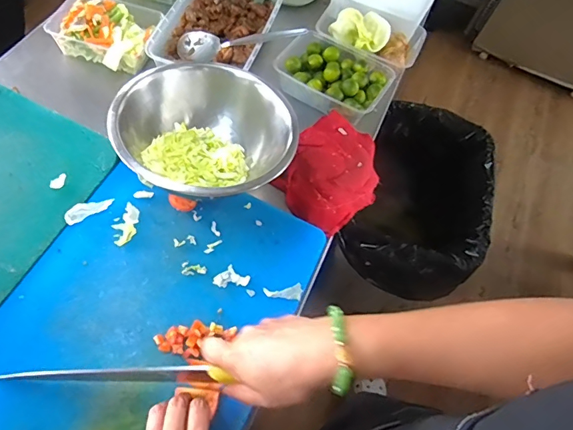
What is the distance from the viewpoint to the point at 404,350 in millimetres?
361

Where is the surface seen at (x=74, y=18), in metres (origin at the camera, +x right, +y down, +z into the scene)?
(-0.344, -0.317, 0.653)

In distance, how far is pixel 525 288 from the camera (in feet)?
5.44

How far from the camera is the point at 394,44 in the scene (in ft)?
2.49

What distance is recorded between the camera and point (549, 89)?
6.345ft

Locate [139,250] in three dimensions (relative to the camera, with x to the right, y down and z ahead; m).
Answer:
(-0.187, 0.043, 0.547)

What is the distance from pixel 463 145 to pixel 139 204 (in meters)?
0.86

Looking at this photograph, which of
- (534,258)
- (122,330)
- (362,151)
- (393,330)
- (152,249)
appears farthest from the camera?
(534,258)

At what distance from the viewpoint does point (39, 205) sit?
21.39 inches

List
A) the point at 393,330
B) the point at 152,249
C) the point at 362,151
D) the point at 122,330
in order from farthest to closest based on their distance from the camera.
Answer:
the point at 362,151 > the point at 152,249 > the point at 122,330 > the point at 393,330

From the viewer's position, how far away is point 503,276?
65.67 inches

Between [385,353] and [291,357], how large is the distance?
0.238 ft

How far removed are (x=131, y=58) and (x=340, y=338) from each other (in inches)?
20.91

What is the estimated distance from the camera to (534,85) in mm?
1939

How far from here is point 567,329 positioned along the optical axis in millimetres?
345

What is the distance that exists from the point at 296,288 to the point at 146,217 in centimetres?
20.9

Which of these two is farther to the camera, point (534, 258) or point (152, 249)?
point (534, 258)

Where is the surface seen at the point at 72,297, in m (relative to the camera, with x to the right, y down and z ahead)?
(-0.251, 0.095, 0.504)

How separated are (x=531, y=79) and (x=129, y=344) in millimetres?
2010

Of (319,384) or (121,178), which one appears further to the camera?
(121,178)

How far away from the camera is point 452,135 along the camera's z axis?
3.728ft

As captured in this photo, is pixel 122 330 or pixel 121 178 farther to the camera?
pixel 121 178

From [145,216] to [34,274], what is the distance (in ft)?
0.48
